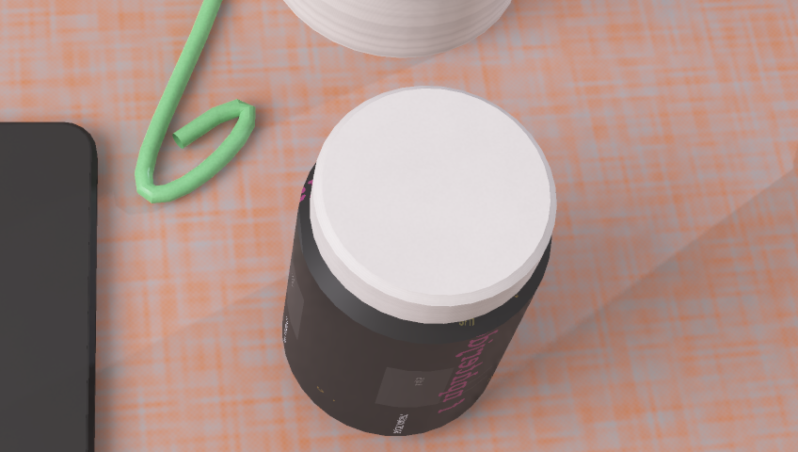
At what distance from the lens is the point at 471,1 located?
0.484 m

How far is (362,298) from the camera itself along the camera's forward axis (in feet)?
1.215

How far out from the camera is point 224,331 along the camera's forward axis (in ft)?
1.497

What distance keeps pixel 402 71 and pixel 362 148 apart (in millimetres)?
131

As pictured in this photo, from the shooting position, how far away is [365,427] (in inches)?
17.25

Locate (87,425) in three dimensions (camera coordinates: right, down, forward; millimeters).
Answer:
(-87, 55, 431)

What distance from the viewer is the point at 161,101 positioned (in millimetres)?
481

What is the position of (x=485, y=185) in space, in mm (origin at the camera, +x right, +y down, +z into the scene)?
(21, -10, 375)

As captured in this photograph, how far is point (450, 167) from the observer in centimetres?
37.6

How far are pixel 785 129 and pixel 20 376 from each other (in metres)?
0.256

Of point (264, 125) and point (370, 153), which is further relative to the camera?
point (264, 125)

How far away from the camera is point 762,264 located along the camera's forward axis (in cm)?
48.8

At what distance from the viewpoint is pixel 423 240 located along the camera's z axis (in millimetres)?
366

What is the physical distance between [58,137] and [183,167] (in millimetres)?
38

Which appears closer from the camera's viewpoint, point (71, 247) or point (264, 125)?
point (71, 247)

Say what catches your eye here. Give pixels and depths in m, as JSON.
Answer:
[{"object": "jar", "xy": [415, 257], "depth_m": 0.364}]

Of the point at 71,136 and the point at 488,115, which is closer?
the point at 488,115

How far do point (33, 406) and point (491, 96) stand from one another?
176 millimetres
